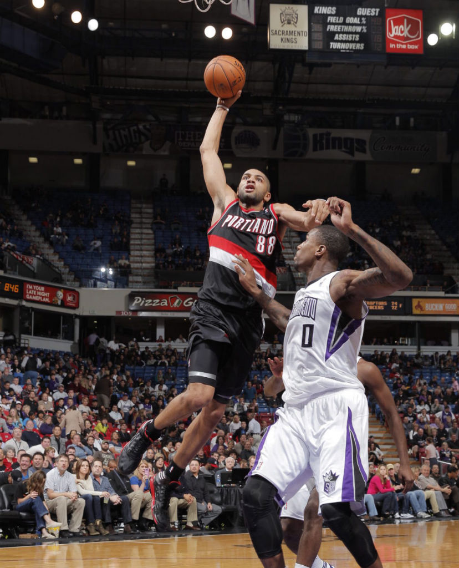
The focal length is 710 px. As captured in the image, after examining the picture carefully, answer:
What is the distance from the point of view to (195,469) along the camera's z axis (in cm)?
1328

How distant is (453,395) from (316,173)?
17403mm

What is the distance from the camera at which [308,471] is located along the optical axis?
4.43 meters

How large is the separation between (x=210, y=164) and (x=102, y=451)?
9.72 m

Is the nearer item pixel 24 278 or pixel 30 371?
pixel 30 371

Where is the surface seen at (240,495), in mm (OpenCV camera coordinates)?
(215, 3994, 13422)

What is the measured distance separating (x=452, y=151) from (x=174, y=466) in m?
35.1

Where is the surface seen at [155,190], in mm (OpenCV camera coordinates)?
(-3840, -4847, 36875)

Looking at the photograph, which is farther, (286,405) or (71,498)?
(71,498)

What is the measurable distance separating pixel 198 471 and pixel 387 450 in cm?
1127

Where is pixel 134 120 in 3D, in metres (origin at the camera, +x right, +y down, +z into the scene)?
(-4.70, -8.13, 35.38)

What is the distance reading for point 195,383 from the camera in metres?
4.99

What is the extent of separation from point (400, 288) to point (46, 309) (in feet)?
82.9

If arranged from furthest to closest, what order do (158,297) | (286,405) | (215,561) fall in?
(158,297) > (215,561) > (286,405)

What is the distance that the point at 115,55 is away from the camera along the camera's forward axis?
100ft

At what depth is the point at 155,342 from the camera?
30.4 m

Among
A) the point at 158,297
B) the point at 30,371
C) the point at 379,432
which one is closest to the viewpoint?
the point at 30,371

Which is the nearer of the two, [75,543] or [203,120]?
[75,543]

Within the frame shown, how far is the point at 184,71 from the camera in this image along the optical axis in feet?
109

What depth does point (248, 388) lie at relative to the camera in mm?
23562

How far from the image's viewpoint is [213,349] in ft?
16.9

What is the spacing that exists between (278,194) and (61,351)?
15.1 meters

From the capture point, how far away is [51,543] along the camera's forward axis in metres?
10.2
